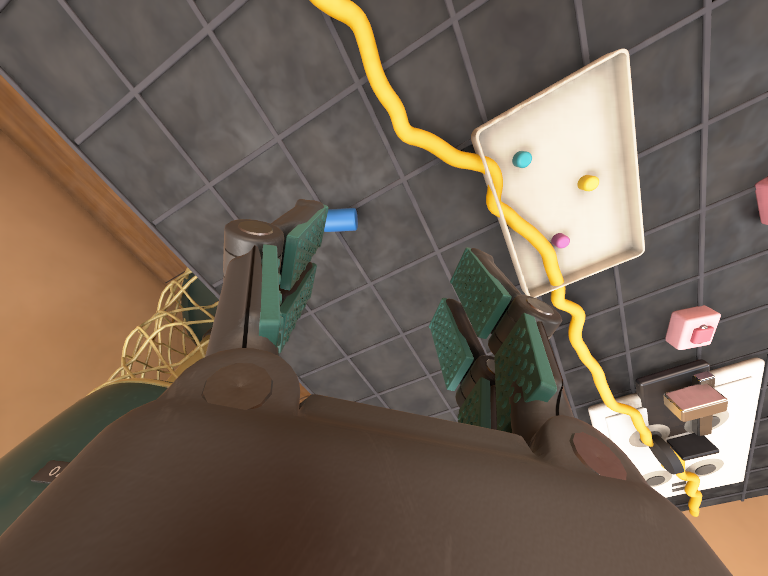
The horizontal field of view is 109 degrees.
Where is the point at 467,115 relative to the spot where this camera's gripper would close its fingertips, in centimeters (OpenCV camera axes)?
(8.6, -17.8, 15.7)

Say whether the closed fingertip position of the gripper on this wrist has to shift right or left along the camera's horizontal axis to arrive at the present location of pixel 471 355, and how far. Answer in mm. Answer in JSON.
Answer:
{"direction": "right", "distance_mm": 35}

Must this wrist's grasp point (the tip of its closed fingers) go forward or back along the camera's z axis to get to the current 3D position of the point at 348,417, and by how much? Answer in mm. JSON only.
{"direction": "back", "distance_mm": 88}

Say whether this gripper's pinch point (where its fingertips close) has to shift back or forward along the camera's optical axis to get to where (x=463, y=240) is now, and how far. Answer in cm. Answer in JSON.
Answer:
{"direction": "forward", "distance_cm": 21.9}

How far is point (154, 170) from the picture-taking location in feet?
1.03

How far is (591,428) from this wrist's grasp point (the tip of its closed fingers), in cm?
9.1

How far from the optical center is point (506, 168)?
0.997ft

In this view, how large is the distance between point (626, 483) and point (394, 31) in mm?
342

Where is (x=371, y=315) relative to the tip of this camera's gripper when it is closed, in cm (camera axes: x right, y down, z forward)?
(-1.9, 4.2, 28.1)

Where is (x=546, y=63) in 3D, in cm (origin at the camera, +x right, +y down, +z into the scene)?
(15.6, -21.6, 26.6)

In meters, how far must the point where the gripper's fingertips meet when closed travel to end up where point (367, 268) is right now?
0.25

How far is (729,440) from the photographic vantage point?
0.52 m

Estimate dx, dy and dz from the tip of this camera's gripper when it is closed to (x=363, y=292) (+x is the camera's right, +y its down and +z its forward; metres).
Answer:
(-0.029, 0.007, 0.262)

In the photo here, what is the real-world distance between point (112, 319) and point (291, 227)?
51.87 inches

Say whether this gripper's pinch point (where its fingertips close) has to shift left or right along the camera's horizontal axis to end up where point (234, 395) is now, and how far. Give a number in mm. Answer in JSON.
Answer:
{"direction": "left", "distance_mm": 19}

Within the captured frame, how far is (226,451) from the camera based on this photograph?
28 millimetres

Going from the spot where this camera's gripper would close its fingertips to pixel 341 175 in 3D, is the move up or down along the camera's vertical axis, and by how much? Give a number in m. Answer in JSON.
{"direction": "up", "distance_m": 0.128}

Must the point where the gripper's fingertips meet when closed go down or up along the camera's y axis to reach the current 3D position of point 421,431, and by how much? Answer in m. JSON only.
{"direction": "down", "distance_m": 0.023}

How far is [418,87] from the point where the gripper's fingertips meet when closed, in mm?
249

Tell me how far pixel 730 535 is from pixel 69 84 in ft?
7.12
